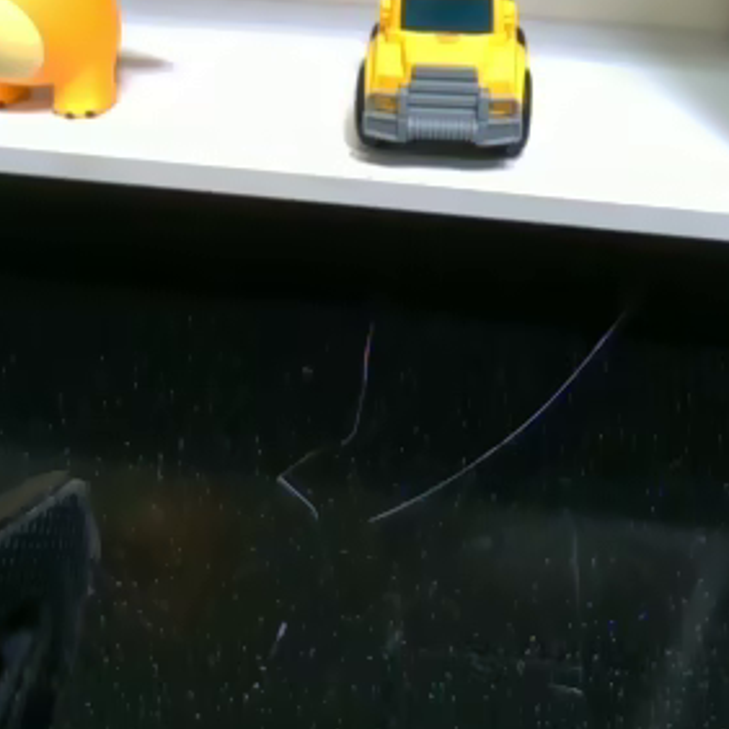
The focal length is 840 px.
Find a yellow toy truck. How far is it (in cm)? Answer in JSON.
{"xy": [443, 94], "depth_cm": 28.7}
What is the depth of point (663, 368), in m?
0.364
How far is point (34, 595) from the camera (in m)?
0.089
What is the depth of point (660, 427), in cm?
33.3
